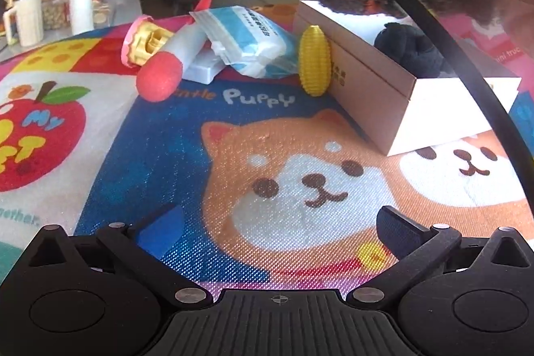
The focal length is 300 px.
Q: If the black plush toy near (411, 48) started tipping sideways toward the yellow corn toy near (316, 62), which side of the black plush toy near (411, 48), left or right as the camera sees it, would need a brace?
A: Left.
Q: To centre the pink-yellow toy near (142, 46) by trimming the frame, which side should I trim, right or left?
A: Right.
